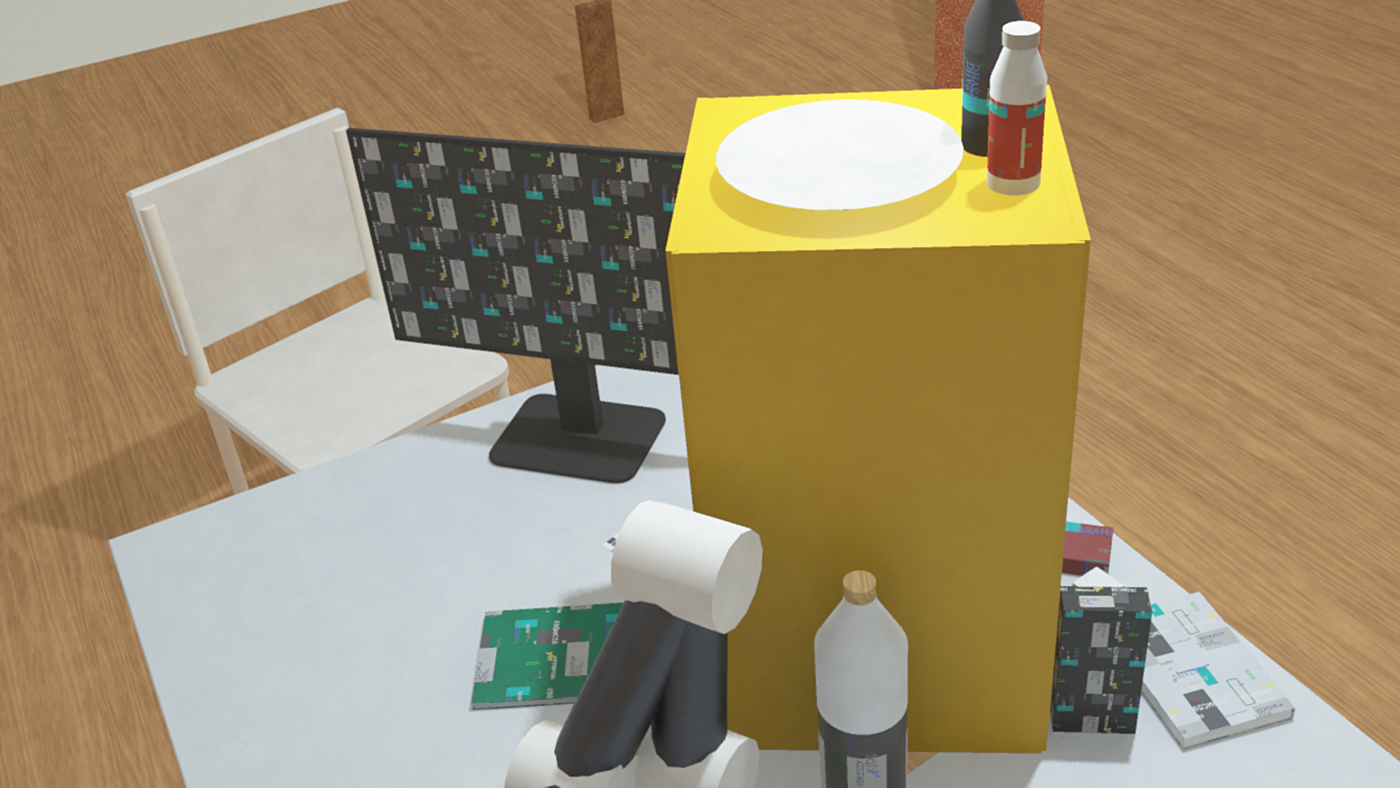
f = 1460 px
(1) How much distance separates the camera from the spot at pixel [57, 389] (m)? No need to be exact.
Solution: approximately 3.5 metres
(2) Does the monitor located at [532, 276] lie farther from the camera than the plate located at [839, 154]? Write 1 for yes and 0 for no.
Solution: 1
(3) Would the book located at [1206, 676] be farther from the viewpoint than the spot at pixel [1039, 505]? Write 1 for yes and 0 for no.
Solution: 1
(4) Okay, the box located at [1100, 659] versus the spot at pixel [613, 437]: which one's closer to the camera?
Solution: the box located at [1100, 659]
